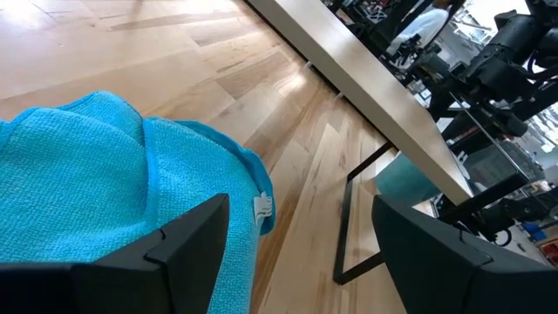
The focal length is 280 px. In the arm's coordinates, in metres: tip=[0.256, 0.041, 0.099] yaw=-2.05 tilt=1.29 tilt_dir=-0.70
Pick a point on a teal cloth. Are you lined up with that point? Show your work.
Teal cloth: at (105, 192)
Where the gripper would land, going straight down: (173, 311)
Error right in the picture ≈ -0.068 m
Error up in the picture ≈ 0.047 m
Picture right, in the arm's axes = (cos(yaw), sin(yaw)) = (cos(-2.05), sin(-2.05)) = (-0.461, -0.887)
Picture up, in the arm's axes = (-sin(yaw), cos(yaw)) = (0.887, -0.461)
Move = error right × picture right + error up × picture up = -0.068 × (-0.461, -0.887) + 0.047 × (0.887, -0.461) = (0.073, 0.039) m
Goal = tip + move = (0.256, 0.041) + (0.073, 0.039) = (0.329, 0.080) m
Length of the move = √(0.073² + 0.039²) = 0.083 m
Lined up (within 0.02 m)? 0.083 ≥ 0.02, so no
